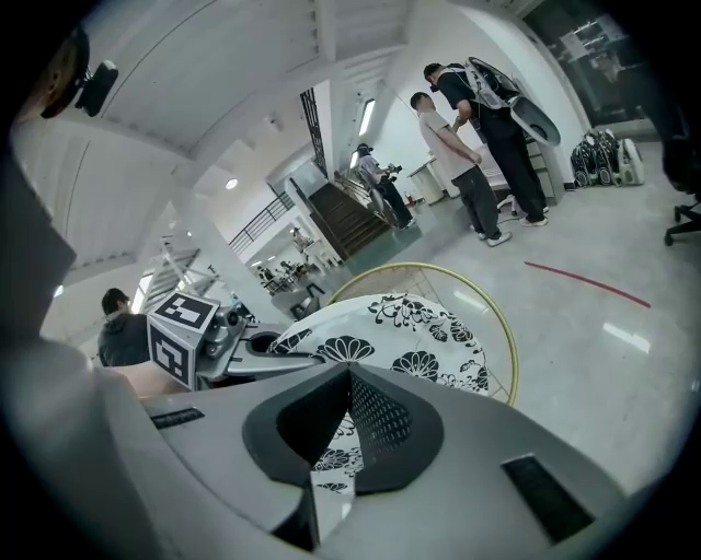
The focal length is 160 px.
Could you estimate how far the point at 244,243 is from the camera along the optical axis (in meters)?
6.274

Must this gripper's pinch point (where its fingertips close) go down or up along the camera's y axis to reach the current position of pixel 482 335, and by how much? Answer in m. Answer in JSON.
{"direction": "down", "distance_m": 0.261}

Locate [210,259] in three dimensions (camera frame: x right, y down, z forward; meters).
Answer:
(-1.584, -0.224, 1.528)

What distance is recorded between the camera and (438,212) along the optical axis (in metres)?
2.192

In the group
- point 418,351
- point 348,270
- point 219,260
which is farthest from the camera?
point 348,270

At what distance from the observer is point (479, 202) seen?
1116 mm

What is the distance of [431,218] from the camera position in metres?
2.233

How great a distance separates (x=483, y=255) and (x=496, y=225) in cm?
29.2

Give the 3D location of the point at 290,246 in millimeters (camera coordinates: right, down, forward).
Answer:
(-2523, -1377, 6581)

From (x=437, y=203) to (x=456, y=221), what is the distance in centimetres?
114.5

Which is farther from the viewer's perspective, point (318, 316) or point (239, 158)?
point (239, 158)

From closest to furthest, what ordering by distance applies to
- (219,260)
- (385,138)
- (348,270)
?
(219,260) < (348,270) < (385,138)

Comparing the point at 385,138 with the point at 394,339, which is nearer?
the point at 394,339

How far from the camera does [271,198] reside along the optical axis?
609.9cm

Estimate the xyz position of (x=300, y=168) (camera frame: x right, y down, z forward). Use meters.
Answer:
(-2.248, -4.921, 6.362)

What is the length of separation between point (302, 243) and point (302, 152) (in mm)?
4302

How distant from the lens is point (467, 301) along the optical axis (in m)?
1.028

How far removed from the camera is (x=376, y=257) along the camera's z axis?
2332 mm

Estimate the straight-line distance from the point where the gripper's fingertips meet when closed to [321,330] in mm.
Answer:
69

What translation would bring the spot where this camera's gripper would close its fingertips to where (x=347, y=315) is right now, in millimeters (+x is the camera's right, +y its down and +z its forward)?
(3, -14, 68)

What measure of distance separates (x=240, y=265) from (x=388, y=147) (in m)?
4.044

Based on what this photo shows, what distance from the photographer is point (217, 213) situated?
562.6 cm

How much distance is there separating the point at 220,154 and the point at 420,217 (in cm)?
307.3

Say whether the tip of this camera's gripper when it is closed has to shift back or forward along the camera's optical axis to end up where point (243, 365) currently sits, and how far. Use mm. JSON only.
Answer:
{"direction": "forward", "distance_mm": 31}

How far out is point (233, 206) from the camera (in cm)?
575.1

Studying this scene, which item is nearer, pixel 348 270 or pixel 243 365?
pixel 243 365

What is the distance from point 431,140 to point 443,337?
65.91 inches
